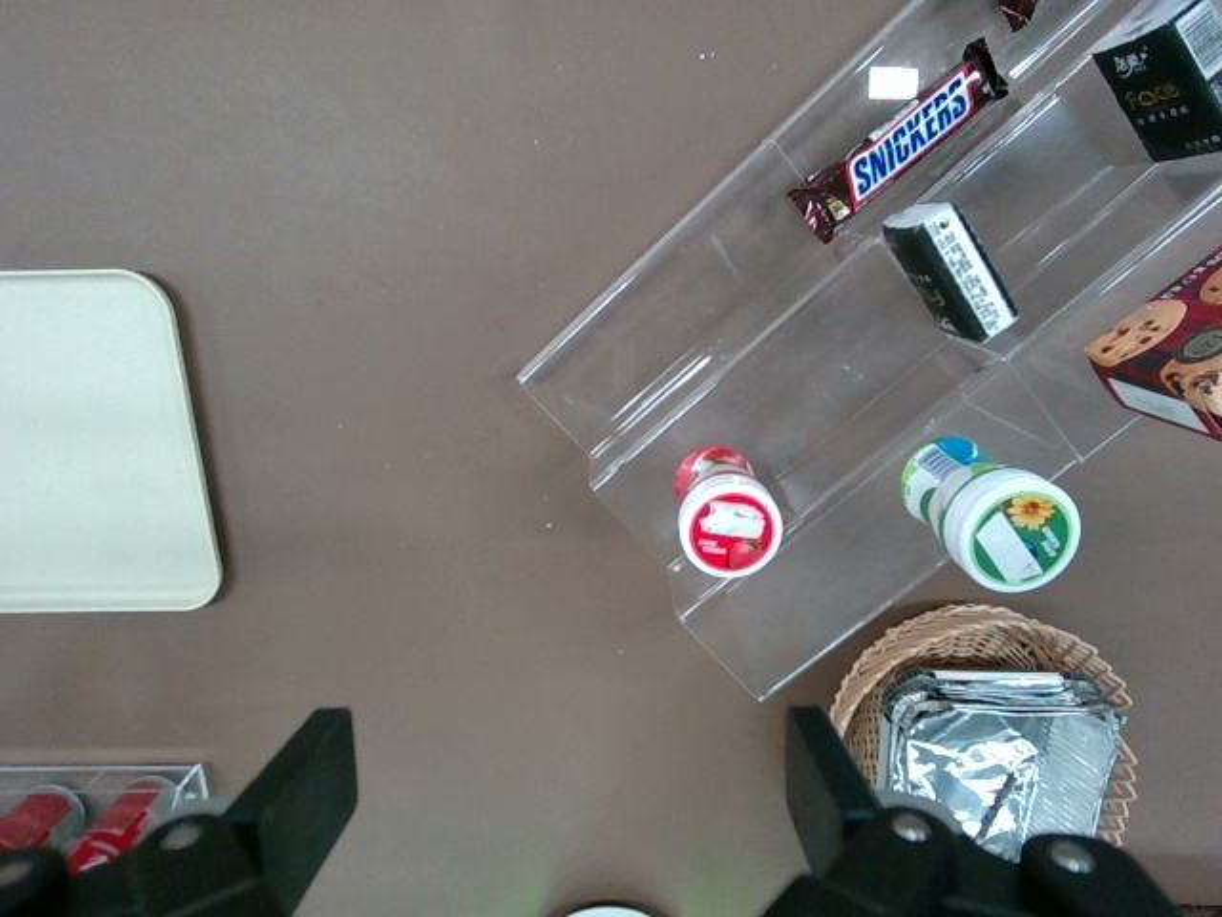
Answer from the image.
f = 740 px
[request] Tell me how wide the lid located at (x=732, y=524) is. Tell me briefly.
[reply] Close to 2.2 in.
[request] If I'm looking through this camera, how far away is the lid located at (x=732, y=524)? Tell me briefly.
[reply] The lid located at (x=732, y=524) sits about 15.4 in away.
